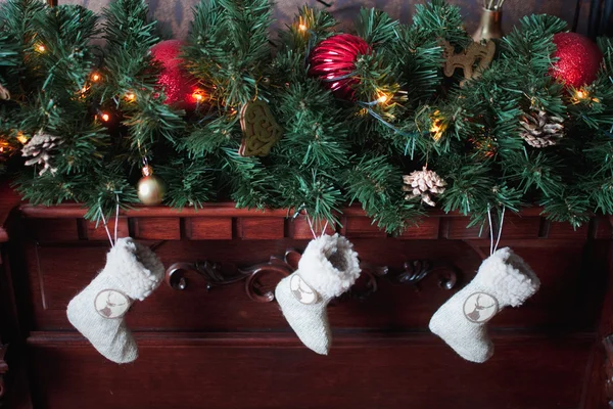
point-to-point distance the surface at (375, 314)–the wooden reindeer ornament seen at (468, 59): 396 millimeters
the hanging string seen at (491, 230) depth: 1145 millimeters
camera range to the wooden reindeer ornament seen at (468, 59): 1119 millimeters
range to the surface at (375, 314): 1263 millimeters
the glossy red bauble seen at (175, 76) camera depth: 1088 millimeters
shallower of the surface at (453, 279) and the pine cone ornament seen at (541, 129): the pine cone ornament seen at (541, 129)
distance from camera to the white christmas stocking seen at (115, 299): 1101 millimeters
